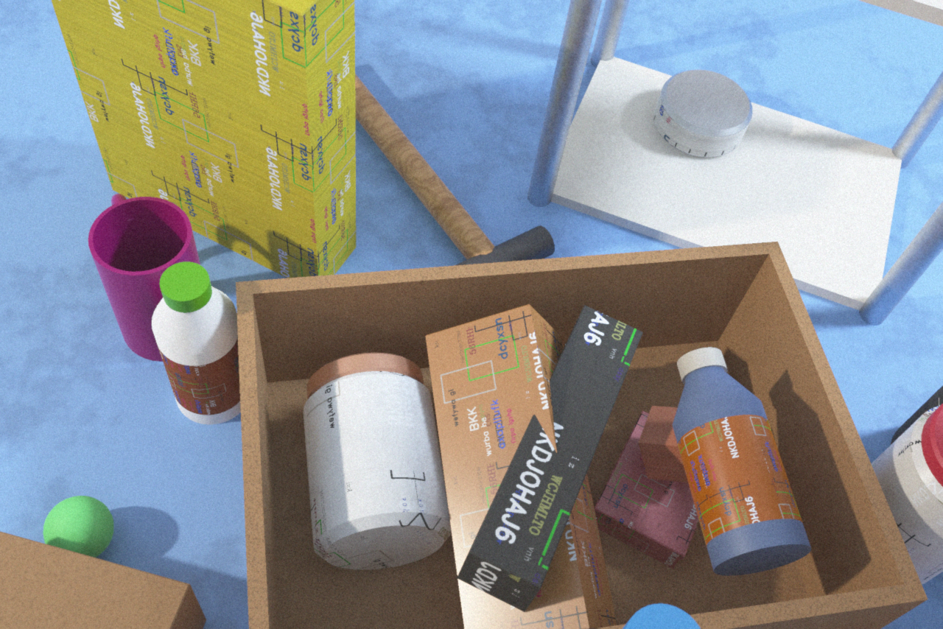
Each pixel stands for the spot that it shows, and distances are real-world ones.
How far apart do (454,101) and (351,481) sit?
44.1cm

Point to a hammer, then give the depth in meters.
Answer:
(440, 194), 0.808 meters

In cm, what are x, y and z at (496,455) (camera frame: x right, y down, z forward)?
(1.5, 8.9, 60.4)

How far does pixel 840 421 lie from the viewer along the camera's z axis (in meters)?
0.612

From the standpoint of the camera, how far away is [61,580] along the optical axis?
1.824 feet

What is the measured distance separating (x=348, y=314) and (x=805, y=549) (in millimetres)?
326

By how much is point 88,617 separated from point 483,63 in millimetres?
617

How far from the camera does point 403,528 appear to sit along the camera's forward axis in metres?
0.588

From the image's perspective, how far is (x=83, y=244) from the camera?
0.776m

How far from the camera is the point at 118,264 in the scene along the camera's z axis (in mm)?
699

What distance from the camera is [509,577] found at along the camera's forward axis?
1.774 feet

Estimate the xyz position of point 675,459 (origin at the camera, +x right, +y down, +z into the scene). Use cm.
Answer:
(13.7, 9.8, 64.6)

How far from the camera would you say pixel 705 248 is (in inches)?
26.78

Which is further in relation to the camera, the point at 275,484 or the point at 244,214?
the point at 244,214

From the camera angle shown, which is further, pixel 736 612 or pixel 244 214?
pixel 244 214

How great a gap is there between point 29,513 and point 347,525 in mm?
235

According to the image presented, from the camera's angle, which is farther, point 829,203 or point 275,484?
point 829,203

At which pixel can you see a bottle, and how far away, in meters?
[198,344], 0.615 meters

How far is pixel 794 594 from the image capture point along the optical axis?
2.193ft
